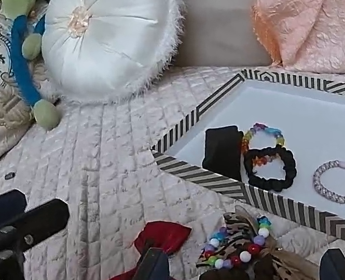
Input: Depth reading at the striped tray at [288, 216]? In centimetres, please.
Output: 29.5
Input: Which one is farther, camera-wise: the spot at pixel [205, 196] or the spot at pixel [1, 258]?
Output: spot at pixel [205, 196]
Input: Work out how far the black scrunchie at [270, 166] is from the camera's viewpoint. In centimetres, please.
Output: 36.8
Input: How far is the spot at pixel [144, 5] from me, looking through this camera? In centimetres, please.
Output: 58.7
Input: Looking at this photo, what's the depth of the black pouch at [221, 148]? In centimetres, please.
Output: 36.7
